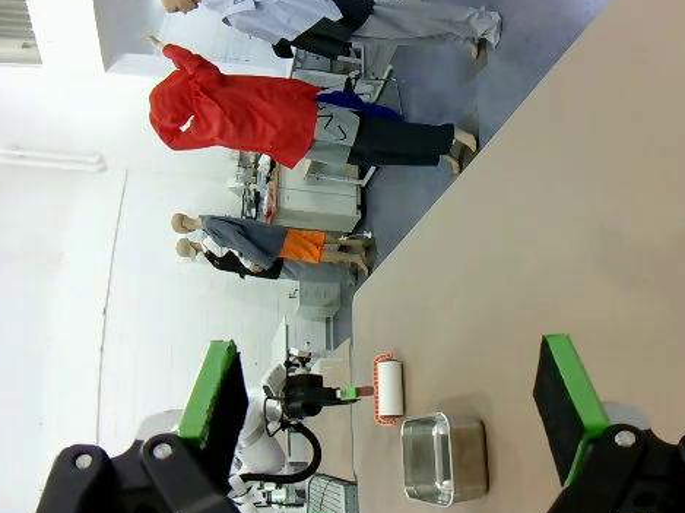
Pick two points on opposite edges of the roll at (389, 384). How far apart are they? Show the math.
Real span: about 10.6 cm
Opposite edges: (389, 360), (391, 417)
Apparent span = sqrt((391 - 389)^2 + (417 - 360)^2) = 57 px
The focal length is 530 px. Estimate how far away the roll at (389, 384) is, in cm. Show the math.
Distance from the camera = focal length * real span / apparent span = 530 * 10.6 / 57 = 98.6 cm
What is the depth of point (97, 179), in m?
4.708
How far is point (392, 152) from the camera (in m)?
2.619
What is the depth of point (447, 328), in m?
0.795
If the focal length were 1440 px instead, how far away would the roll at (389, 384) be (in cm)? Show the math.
Distance from the camera = focal length * real span / apparent span = 1440 * 10.6 / 57 = 267.8 cm
